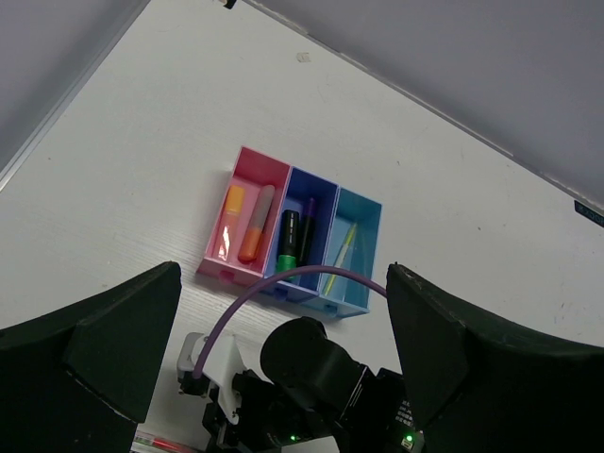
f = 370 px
Q1. Should the end effector go left or right so it's aligned with the purple marker?
A1. right

Q2. Checking: how far is the purple marker from my camera right now? I need it in millimeters.
A2. approx. 543 mm

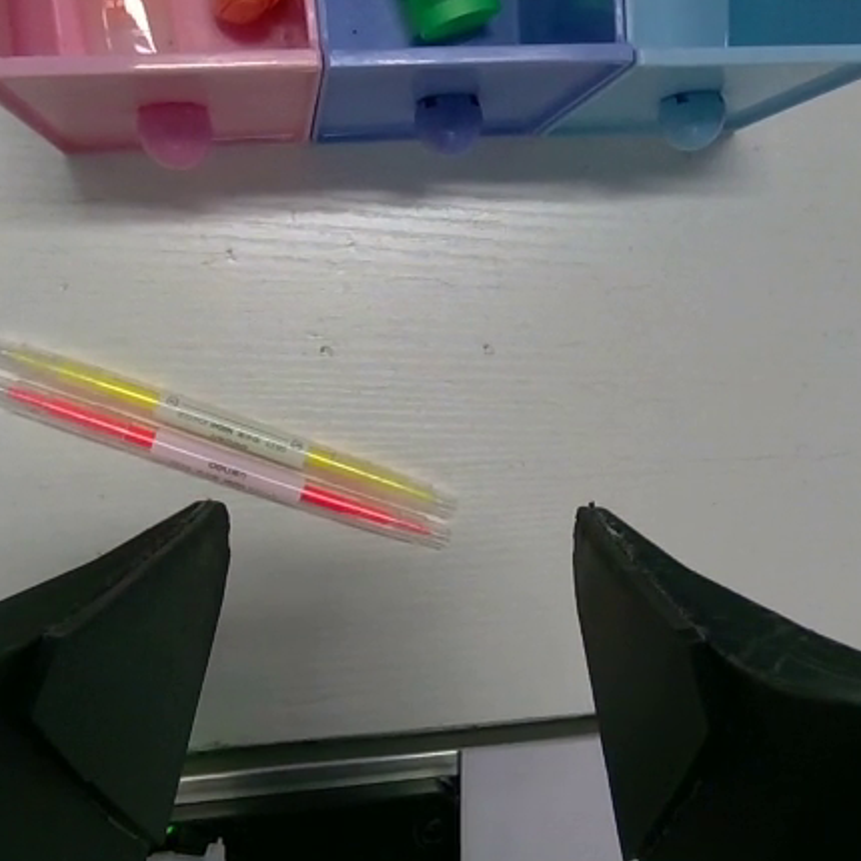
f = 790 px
Q3. Should the end effector go left or right so it's aligned with the pink bin at (215, 85)?
A3. left

Q4. Checking: how far is the dark blue bin at (491, 95) from my camera right now? I need it in millimeters.
A4. approx. 210 mm

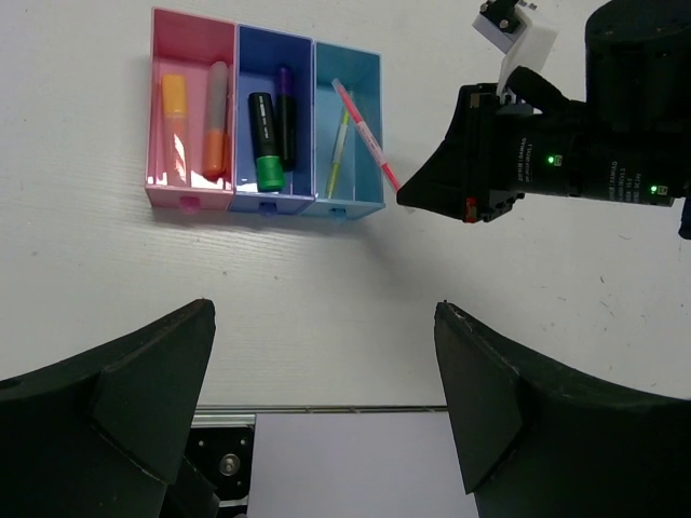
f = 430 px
Q5. Should the end effector go left or right so it's aligned with the green marker at (267, 161)?
A5. left

Q6. Checking: how far is the green marker at (267, 161) from my camera right now? I need it in millimeters.
A6. approx. 446 mm

